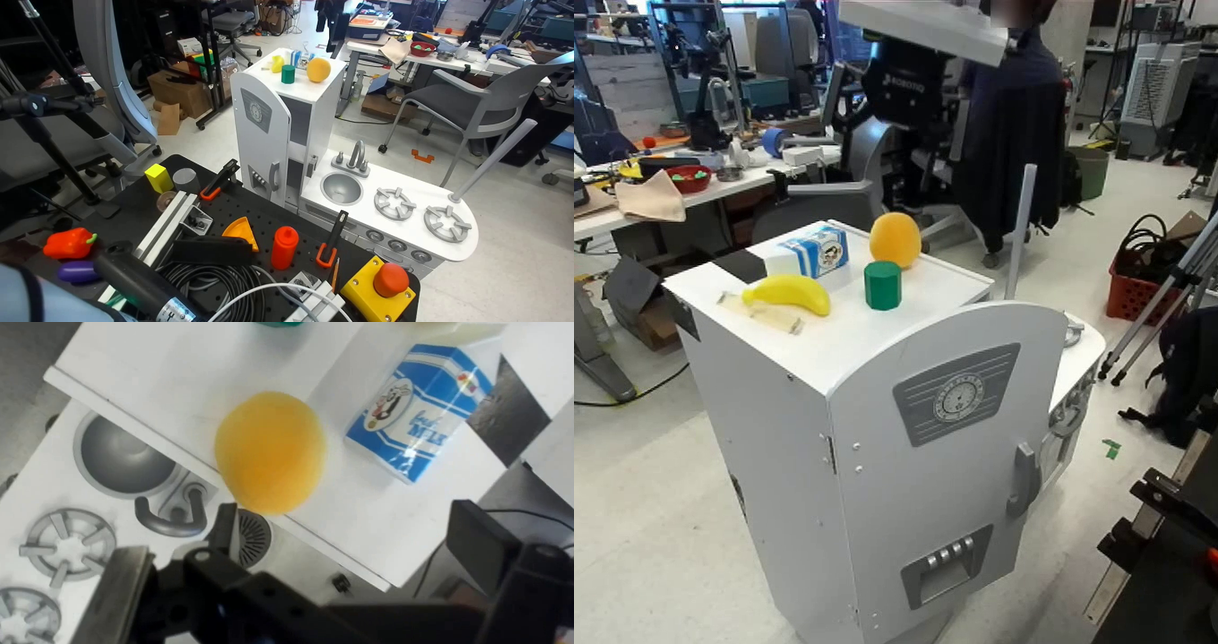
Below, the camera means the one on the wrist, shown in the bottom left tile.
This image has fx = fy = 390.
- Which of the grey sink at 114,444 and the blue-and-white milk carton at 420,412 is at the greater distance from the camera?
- The grey sink
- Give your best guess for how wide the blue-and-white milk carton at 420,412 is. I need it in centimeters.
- About 5.3 cm
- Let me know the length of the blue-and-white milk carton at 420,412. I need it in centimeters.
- About 10.9 cm
